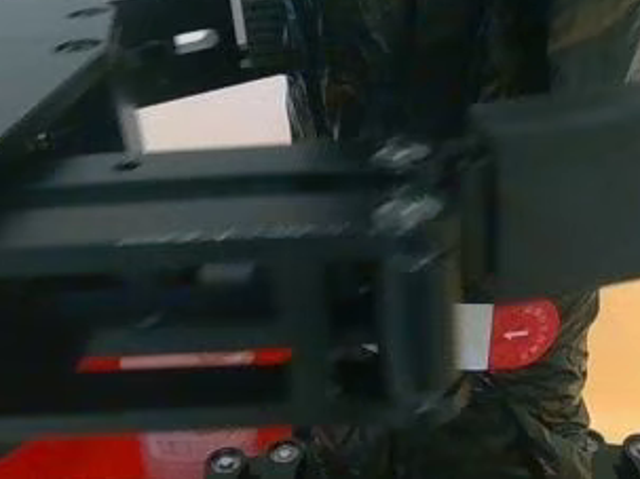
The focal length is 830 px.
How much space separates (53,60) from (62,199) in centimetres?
2.7

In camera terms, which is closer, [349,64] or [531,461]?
[349,64]

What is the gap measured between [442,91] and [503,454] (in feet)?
0.183

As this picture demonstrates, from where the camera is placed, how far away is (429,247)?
2.81 inches

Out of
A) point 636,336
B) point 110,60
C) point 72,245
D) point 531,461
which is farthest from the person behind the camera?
point 636,336

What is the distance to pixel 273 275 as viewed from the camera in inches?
2.93

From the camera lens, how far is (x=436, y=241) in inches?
2.82

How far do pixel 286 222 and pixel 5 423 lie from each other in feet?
0.091

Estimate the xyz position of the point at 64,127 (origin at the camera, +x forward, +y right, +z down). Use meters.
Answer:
(0.082, -0.025, -0.011)

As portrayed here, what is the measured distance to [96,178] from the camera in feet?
0.225

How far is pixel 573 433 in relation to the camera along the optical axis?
0.123 metres

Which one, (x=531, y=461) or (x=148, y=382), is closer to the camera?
(x=148, y=382)

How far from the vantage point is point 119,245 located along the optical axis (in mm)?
70

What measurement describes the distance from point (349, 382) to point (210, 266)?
1.9 cm

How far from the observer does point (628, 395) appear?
1.214 feet

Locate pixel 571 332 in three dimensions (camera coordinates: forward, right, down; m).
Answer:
(0.117, 0.036, 0.013)

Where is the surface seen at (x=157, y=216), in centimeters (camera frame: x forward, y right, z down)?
(6.5, -1.2, -0.2)

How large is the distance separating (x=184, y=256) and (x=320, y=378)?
0.019 metres

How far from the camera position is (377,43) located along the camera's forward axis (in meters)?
0.093

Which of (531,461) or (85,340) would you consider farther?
(531,461)

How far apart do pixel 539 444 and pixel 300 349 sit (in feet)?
0.189

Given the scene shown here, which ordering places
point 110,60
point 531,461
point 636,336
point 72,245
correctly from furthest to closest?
point 636,336
point 531,461
point 110,60
point 72,245

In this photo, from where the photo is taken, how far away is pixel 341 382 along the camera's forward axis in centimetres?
7.9
